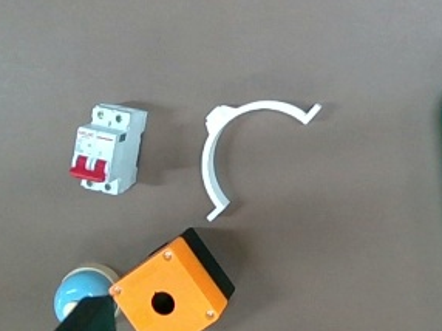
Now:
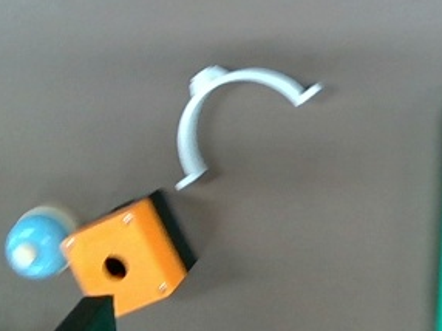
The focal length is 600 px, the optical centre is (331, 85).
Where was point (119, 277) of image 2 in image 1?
[168, 311]
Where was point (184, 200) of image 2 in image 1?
[216, 232]
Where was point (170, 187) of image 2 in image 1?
[201, 222]
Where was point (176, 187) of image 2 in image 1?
[207, 220]
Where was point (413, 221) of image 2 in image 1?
[426, 213]
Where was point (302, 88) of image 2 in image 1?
[305, 110]
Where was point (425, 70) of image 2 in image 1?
[412, 74]
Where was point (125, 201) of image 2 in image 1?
[161, 244]
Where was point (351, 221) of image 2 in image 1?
[371, 224]
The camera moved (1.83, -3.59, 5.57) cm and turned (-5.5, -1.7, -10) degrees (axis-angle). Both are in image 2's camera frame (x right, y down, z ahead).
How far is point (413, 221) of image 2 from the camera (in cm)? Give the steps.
In image 1: (426, 213)
Lens distortion: small
With the camera's turn undone = (426, 213) rotated by (5.5, 1.7, 10) degrees = (424, 170)
Parallax in y = 170 - 221 = -51 px
Pixels from centre = 170 - 85 = 85 px
Depth = (focal length * move down - pixels from centre * move ahead) / parallax = (600 * (-3.59) - 85 * 5.57) / (-51) = (-2154 - 473.45) / (-51) = -2627.45 / (-51) = 51.5 cm
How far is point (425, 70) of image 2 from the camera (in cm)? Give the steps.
In image 1: (412, 74)
Lens distortion: small
With the camera's turn undone = (412, 74) rotated by (5.5, 1.7, 10) degrees = (436, 32)
Parallax in y = 32 - 70 = -38 px
Pixels from centre = 32 - 85 = -53 px
Depth = (focal length * move down - pixels from centre * move ahead) / parallax = (600 * (-3.59) - (-53) * 5.57) / (-38) = (-2154 - (-295.21)) / (-38) = -1858.79 / (-38) = 48.9 cm
